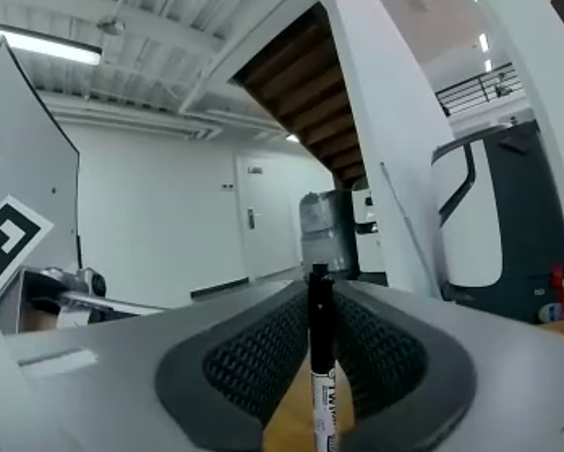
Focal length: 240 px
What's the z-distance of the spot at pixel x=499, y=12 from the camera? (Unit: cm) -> About 45.5 centimeters
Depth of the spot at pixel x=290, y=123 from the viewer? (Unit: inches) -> About 106.6 inches
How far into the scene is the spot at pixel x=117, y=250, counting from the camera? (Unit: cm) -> About 271.2 centimeters
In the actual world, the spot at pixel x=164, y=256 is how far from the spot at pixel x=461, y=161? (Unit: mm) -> About 3197 millimeters
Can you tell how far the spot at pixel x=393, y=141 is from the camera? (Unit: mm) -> About 1307 millimeters
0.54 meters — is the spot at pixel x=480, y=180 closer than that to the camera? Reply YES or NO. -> NO
